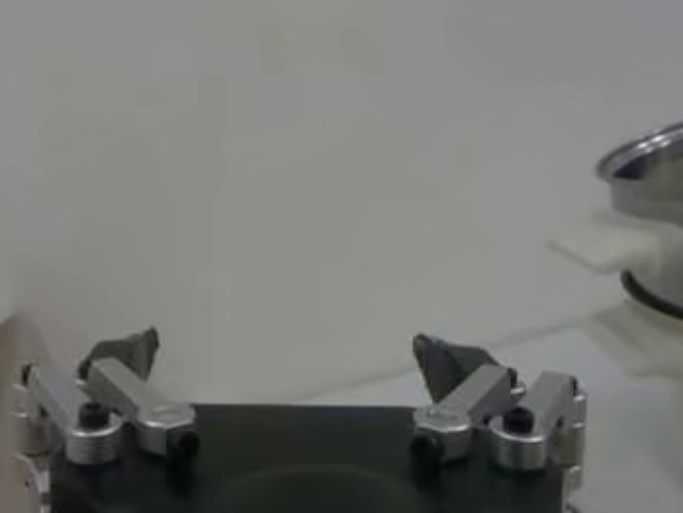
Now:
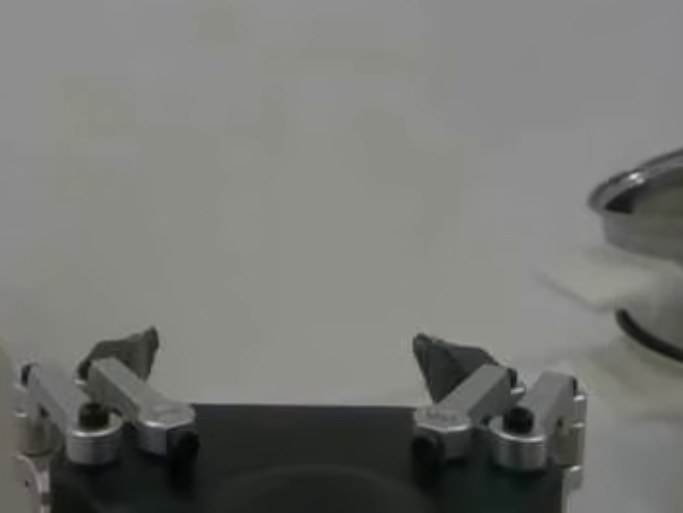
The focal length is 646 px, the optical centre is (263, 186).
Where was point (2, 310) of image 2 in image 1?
[29, 281]
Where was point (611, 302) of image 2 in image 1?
[616, 264]
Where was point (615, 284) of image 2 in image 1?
[619, 247]
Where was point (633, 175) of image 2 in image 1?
[642, 144]
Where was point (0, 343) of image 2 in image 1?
[27, 316]
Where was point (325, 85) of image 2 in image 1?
[341, 59]
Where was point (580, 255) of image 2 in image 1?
[589, 220]
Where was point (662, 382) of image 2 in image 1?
[666, 340]
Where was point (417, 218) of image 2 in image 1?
[432, 190]
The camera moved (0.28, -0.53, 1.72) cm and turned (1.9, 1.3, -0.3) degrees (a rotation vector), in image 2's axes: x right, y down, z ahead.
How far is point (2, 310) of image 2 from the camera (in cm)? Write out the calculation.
In image 1: (29, 281)
Lens distortion: small
Without the rotation = (29, 281) rotated by (-1.9, -1.3, 0.3) degrees = (10, 303)
Parallax in x = 10 − 2 = 8 px, too small to triangulate
Depth ≈ 75.1 cm
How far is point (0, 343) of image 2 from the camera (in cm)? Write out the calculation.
In image 1: (27, 316)
Lens distortion: small
Without the rotation = (27, 316) rotated by (-1.9, -1.3, 0.3) degrees = (8, 338)
Parallax in x = 8 − 0 = 8 px, too small to triangulate
Depth ≈ 75.5 cm
